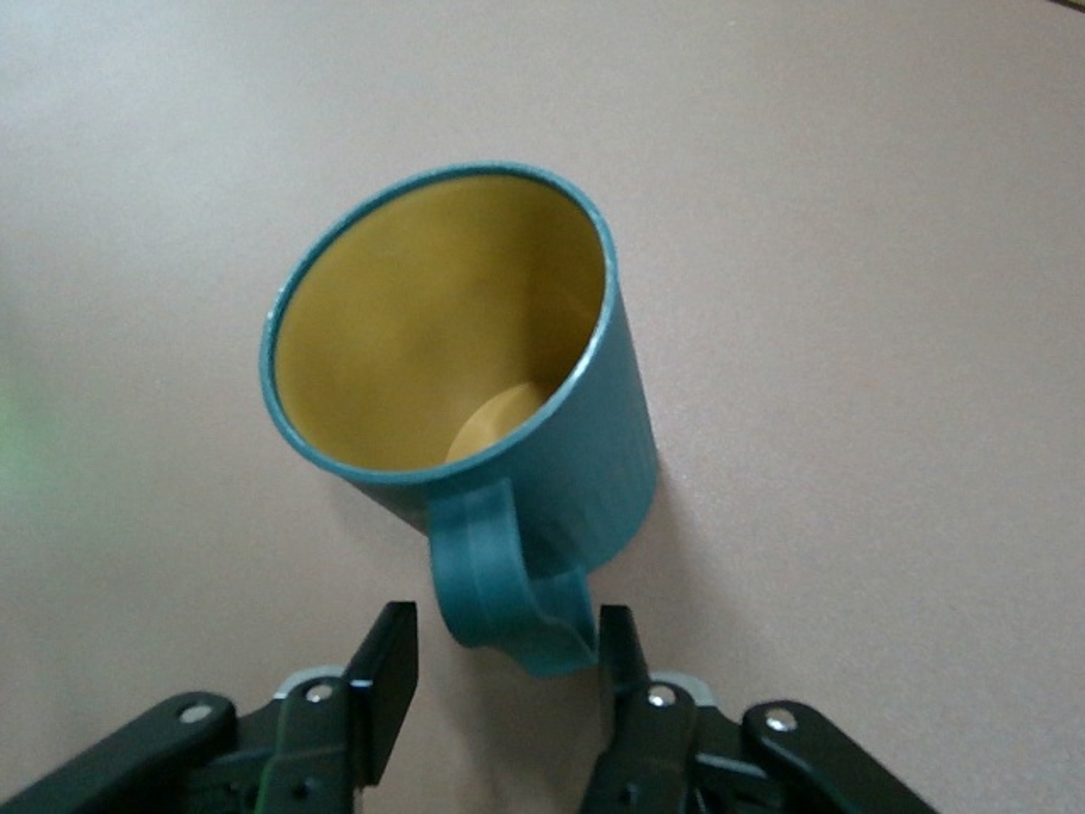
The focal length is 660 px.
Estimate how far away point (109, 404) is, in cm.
29.4
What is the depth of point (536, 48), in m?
0.34
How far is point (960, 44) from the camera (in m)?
0.27
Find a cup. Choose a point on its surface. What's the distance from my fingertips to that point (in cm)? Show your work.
Where the fingertips would meet: at (506, 662), depth: about 16.4 cm
Cup: at (450, 363), depth: about 20.9 cm
Ahead = object depth - fingertip depth = 20.9 - 16.4 = 4.5 cm
Right of the fingertips: about -2.1 cm
Down from the fingertips: about -7.8 cm
Distance = sqrt(ahead^2 + right^2 + down^2) = sqrt(4.5^2 + (-2.1)^2 + (-7.8)^2) = 9.2 cm
